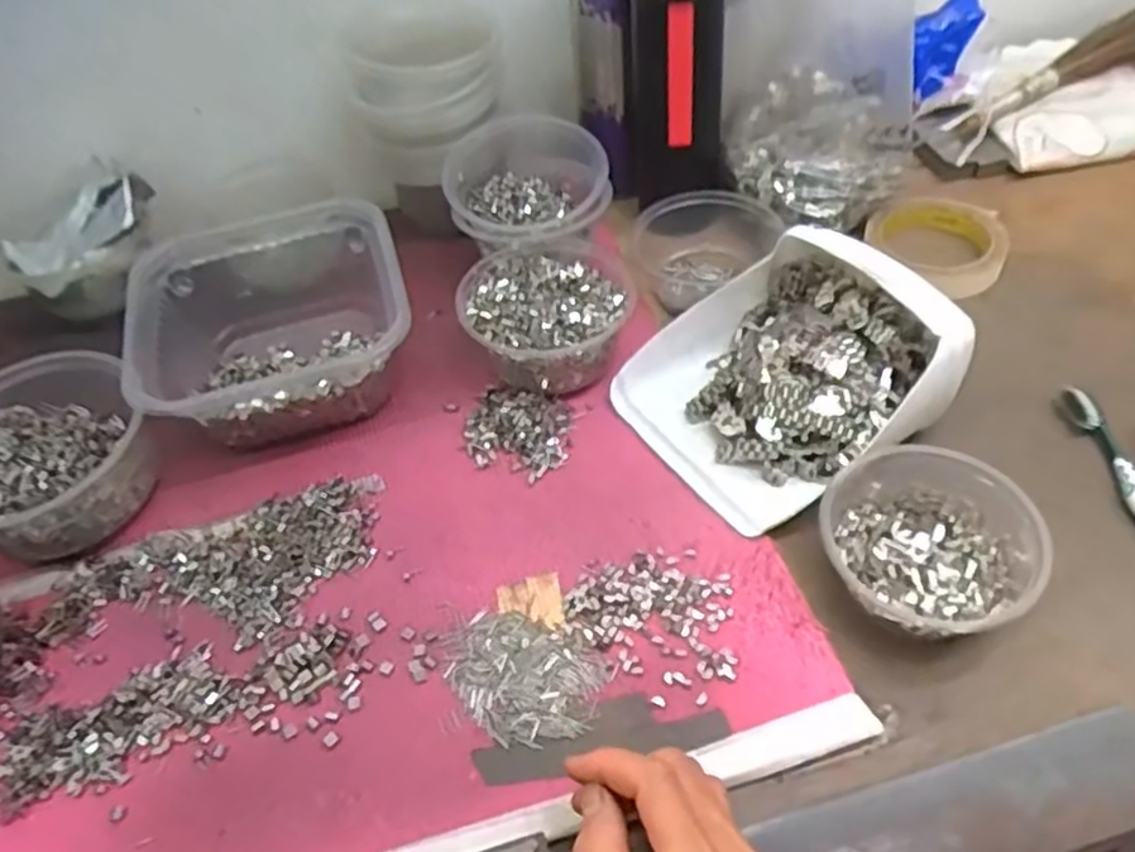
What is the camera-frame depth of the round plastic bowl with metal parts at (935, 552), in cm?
43.6
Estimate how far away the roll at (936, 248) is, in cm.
60.8
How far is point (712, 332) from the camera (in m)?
0.462
